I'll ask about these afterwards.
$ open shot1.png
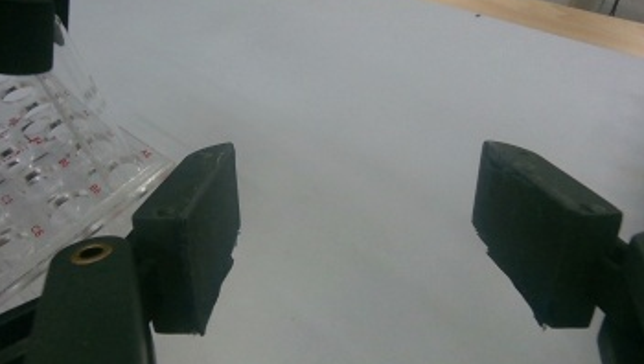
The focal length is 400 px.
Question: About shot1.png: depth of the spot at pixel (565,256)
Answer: About 71 mm.

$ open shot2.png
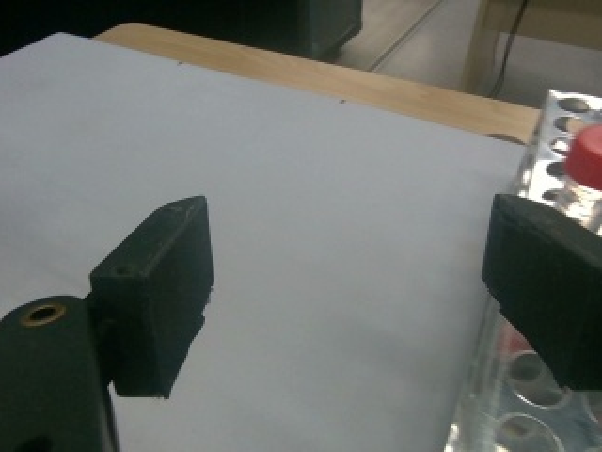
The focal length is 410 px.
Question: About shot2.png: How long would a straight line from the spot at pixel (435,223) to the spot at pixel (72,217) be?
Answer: ~259 mm

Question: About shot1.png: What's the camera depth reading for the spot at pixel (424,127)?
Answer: I'd say 271 mm.

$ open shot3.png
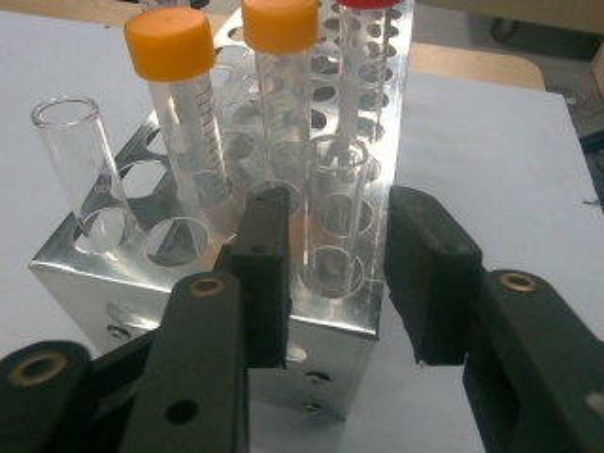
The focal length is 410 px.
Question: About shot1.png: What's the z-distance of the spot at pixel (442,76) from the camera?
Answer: That's 307 mm.

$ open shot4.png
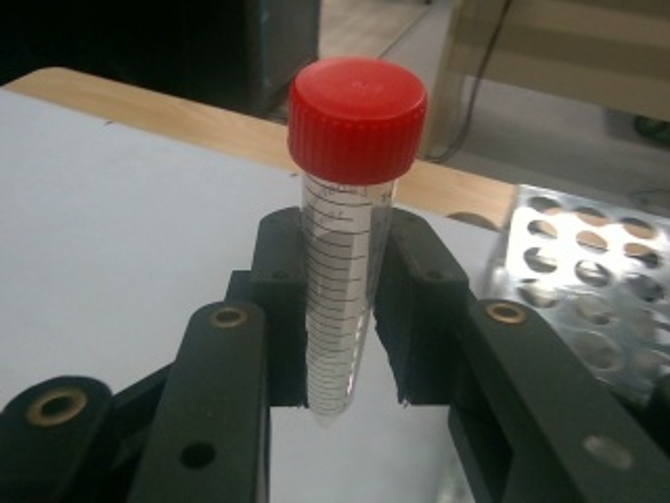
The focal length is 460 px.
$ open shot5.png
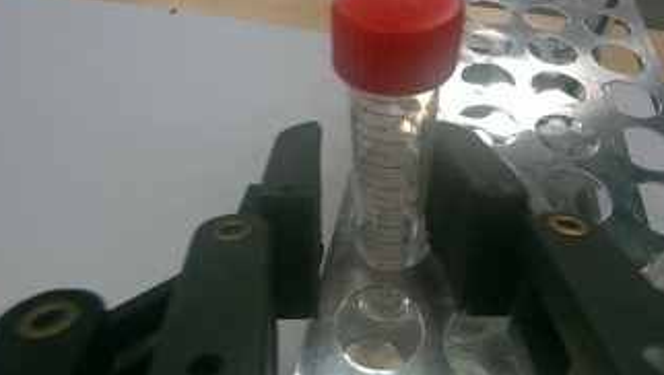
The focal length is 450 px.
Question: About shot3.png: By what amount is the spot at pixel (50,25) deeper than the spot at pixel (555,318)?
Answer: 315 mm, approximately.

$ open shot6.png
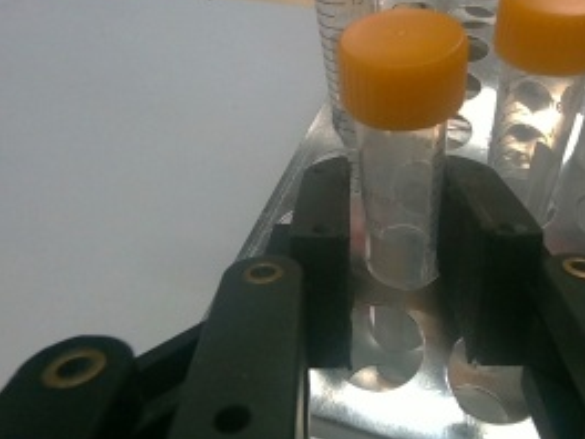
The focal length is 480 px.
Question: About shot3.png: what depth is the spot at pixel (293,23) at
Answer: About 106 mm from the camera.

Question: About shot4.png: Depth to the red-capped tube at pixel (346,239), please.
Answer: Depth: 79 mm.

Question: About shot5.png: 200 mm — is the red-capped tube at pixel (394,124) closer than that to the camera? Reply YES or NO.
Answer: YES

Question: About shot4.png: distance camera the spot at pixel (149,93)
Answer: It's roughly 518 mm from the lens.

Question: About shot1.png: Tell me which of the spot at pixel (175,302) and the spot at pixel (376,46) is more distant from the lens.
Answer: That would be the spot at pixel (376,46).

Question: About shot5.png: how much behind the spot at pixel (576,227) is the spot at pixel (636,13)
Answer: Roughly 110 mm.

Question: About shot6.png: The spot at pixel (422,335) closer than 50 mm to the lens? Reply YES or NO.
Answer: NO

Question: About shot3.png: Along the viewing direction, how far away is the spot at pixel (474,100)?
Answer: 318 mm.

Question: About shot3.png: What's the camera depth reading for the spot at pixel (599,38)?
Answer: Roughly 1865 mm from the viewpoint.

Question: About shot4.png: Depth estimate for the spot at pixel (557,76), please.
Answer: 1304 mm from the camera.

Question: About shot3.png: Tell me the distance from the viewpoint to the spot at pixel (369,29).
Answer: Close to 126 mm.

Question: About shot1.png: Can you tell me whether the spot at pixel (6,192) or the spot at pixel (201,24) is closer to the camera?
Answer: Looks like the spot at pixel (6,192).

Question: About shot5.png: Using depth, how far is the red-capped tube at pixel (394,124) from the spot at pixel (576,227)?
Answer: That's roughly 33 mm.

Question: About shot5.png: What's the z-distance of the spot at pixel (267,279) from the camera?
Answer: It's 62 mm away.

